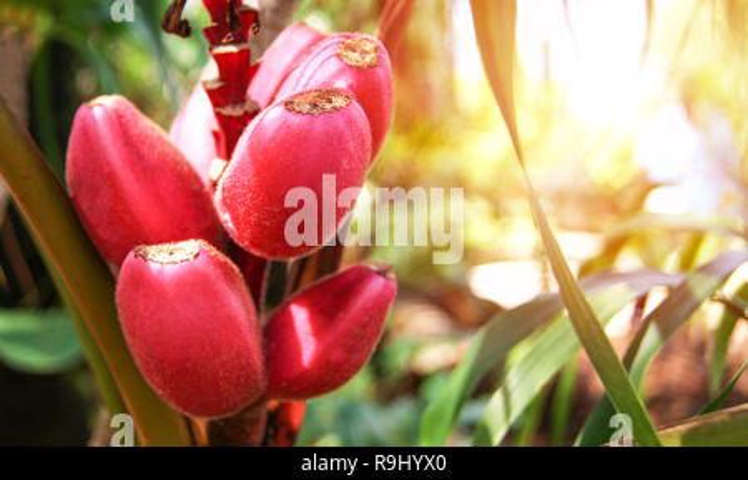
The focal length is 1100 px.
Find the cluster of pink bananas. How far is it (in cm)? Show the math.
Position in the image: (240, 201)
Endpoints: (203, 414), (253, 15)
Size in pixels = √((253 − 203)² + (414 − 15)²) = 402 px
Real size ≈ 14.4 cm
Distance from the camera = focal length × real size / size in pixels = 1100 × 14.4 / 402 = 39.4 cm
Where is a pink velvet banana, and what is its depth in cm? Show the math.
Position in the image: (191, 328)
Endpoints: (150, 246), (235, 412)
Size in pixels = √((235 − 150)² + (412 − 246)²) = 186 px
Real size ≈ 6.4 cm
Distance from the camera = focal length × real size / size in pixels = 1100 × 6.4 / 186 = 37.8 cm
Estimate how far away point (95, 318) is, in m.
0.400
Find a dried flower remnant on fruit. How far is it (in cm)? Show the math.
Position in the image: (318, 102)
Endpoints: (286, 105), (349, 98)
Size in pixels = √((349 − 286)² + (105 − 98)²) = 63 px
Real size ≈ 2.1 cm
Distance from the camera = focal length × real size / size in pixels = 1100 × 2.1 / 63 = 36.7 cm
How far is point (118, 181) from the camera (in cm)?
39.3
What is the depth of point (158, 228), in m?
0.399
